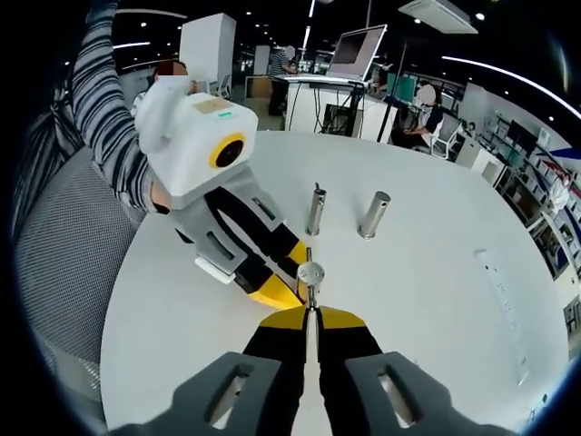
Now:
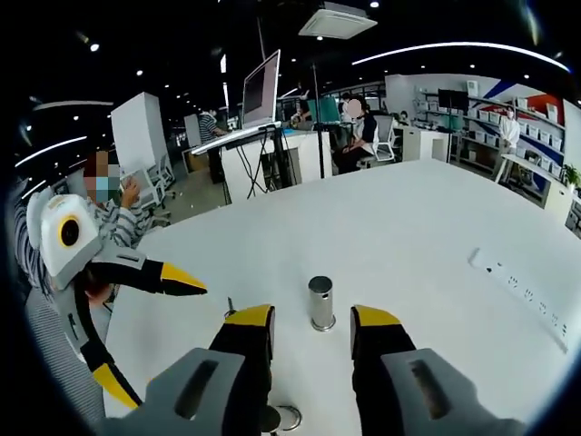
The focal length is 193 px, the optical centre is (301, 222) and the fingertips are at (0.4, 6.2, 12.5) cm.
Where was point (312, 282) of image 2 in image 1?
[377, 192]
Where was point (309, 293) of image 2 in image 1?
[373, 199]
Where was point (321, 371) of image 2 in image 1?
[357, 264]
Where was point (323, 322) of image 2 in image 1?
[367, 232]
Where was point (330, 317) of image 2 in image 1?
[373, 231]
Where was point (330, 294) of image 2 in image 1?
[385, 206]
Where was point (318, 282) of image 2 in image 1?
[381, 194]
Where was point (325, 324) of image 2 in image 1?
[368, 233]
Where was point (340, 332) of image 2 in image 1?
[379, 245]
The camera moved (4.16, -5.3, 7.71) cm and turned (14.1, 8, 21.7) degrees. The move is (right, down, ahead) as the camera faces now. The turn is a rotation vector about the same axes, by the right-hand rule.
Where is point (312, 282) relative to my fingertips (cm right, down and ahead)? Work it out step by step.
In image 1: (377, 192)
Lens distortion: too large to triangulate
Estimated depth ≈ 14.8 cm
Right of the camera = (x - centre x) * depth / focal length = (312 - 301) * 14.8 / 193 = 0.8 cm
Down from the camera = (y - centre y) * depth / focal length = (282 - 222) * 14.8 / 193 = 4.6 cm
Offset = (right, down, depth) - fingertips = (0.8, 4.6, 14.8) - (0.4, 6.2, 12.5) = (0.4, -1.6, 2.3) cm
Between the fingers? no
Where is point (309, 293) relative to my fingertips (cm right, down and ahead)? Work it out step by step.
In image 1: (373, 199)
Lens distortion: too large to triangulate
Estimated depth ≈ 14.7 cm
Right of the camera ≈ 0.7 cm
Down from the camera ≈ 5.7 cm
Offset = (right, down, depth) - fingertips = (0.7, 5.7, 14.7) - (0.4, 6.2, 12.5) = (0.3, -0.5, 2.2) cm
Between the fingers? no
